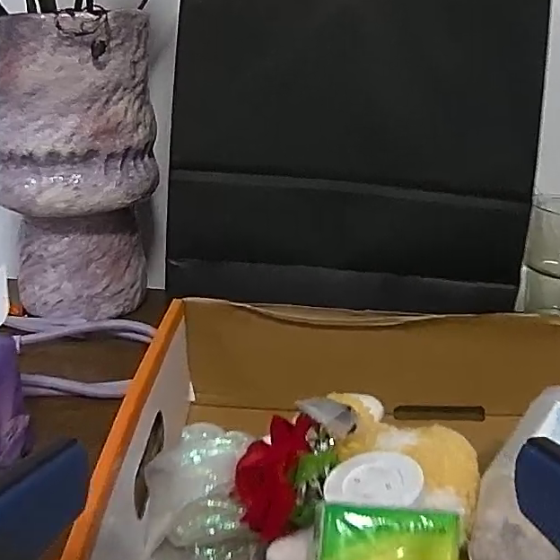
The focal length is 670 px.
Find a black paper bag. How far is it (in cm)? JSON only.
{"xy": [360, 71], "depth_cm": 42.5}
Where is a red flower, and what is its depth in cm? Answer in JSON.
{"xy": [265, 488], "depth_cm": 24.2}
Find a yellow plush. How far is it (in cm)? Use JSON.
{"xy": [444, 455], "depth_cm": 27.4}
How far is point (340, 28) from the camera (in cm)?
41.8
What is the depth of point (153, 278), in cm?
56.3
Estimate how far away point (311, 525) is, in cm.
23.9
